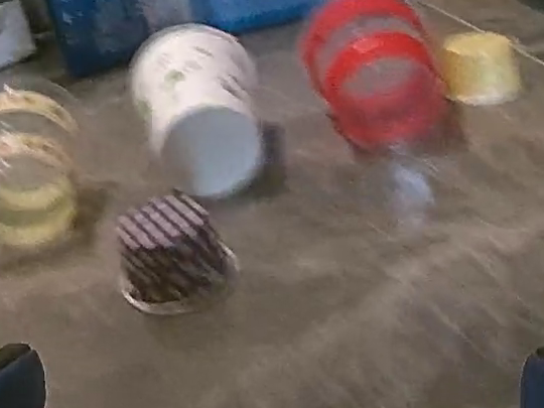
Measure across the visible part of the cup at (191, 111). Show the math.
Real size ≈ 5.5 cm
Opposite edges: (143, 116), (252, 106)
Apparent size = sqrt((252 - 143)^2 + (116 - 106)^2) = 109 px
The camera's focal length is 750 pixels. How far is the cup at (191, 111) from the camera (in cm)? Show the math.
Distance from the camera = focal length * real size / apparent size = 750 * 5.5 / 109 = 37.8 cm
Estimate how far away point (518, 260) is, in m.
0.281
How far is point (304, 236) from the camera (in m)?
0.328
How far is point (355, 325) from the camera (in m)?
0.269
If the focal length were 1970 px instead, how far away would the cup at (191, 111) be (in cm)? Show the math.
Distance from the camera = focal length * real size / apparent size = 1970 * 5.5 / 109 = 99.4 cm
